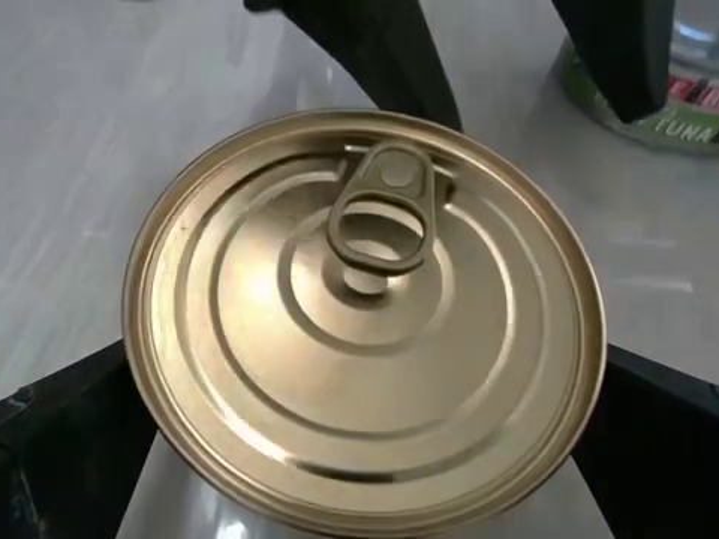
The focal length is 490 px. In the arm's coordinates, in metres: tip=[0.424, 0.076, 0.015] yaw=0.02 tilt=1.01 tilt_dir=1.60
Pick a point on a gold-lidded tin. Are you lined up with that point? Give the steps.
Gold-lidded tin: at (366, 339)
Spot straight below the gripper: (368, 353)
Offset right in the picture: about -0.002 m
Offset up in the picture: about -0.009 m (measured parallel to the ground, though from here the point appears above the landing spot)
Picture right, in the arm's axes = (cos(yaw), sin(yaw)) = (cos(0.02), sin(0.02)) = (1.000, 0.020)
Picture up, in the arm's axes = (-sin(yaw), cos(yaw)) = (-0.020, 1.000)
Move = offset right * picture right + offset up * picture up = -0.002 * (1.000, 0.020) + (-0.009) * (-0.020, 1.000) = (-0.002, -0.009) m
Goal = tip + move = (0.424, 0.076) + (-0.002, -0.009) = (0.422, 0.067) m
Length of the move = sqrt((-0.002)^2 + (-0.009)^2) = 0.009 m
Lined up (within 0.02 m)? 0.009 < 0.02, so yes
